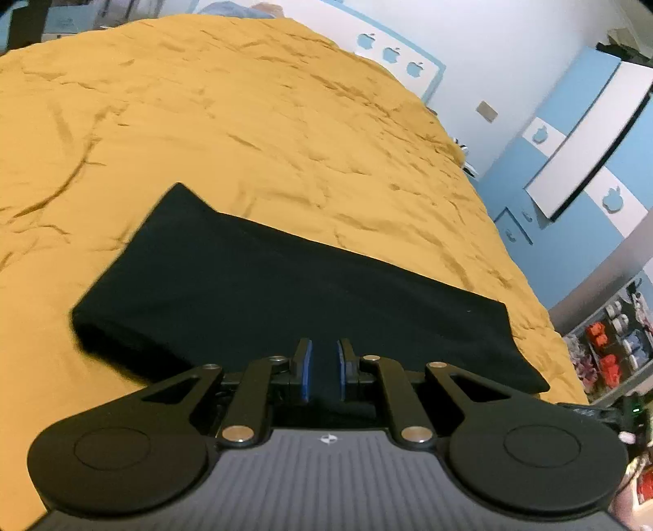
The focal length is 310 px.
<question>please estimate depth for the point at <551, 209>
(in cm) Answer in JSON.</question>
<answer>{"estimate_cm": 136.0}</answer>
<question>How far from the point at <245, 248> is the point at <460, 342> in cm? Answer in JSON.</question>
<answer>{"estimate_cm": 26.6}</answer>
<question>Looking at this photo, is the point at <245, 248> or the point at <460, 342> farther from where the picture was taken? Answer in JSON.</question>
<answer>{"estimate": "point at <460, 342>"}</answer>
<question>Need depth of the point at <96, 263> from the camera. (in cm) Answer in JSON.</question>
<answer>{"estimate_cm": 19.8}</answer>
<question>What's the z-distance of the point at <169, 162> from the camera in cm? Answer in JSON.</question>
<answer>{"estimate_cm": 32.6}</answer>
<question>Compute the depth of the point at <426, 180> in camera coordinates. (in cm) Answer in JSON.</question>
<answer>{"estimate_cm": 75.1}</answer>
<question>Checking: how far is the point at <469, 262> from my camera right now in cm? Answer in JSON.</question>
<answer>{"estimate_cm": 52.6}</answer>
